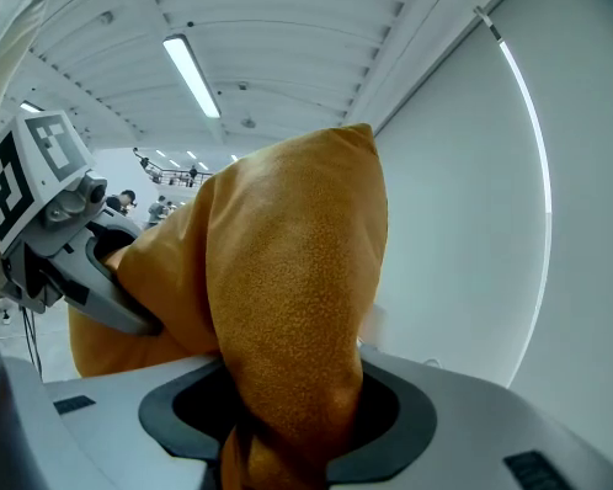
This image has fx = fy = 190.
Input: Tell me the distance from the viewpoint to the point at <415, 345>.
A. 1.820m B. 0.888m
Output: B
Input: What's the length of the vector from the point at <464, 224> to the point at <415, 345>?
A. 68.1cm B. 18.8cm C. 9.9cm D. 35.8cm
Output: A
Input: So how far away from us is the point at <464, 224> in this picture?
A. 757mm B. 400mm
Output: A
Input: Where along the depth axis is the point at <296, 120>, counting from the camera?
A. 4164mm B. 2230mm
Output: B
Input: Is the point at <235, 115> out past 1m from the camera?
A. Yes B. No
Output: A
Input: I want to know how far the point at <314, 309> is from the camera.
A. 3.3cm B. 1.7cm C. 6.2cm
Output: C
